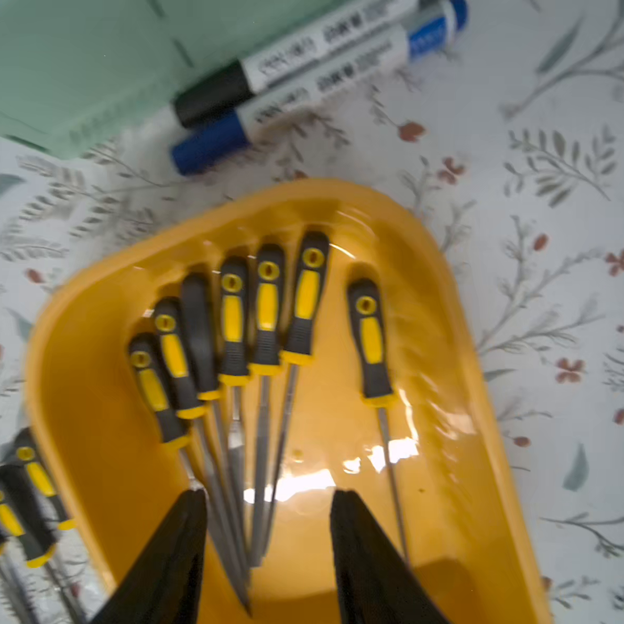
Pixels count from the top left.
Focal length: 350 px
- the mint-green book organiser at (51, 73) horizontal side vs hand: left
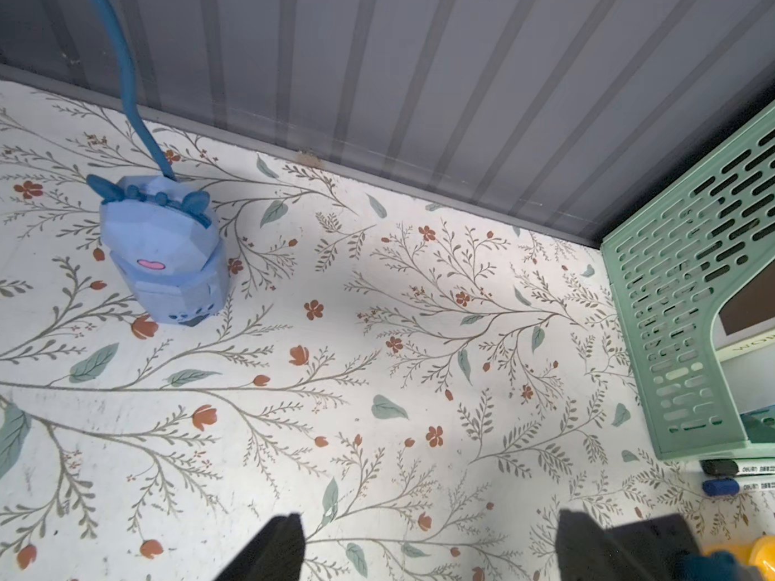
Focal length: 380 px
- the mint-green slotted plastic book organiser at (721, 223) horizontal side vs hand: right
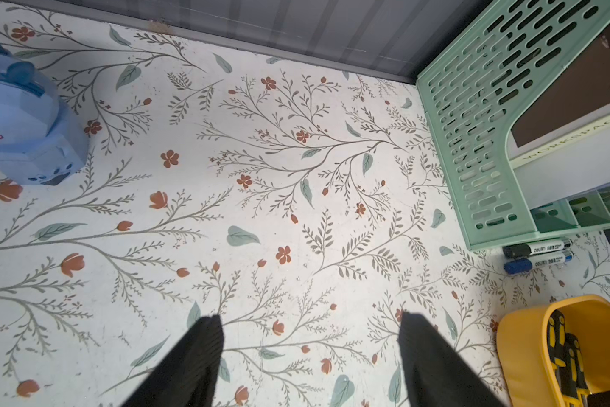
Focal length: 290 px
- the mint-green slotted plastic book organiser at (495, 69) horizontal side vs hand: right
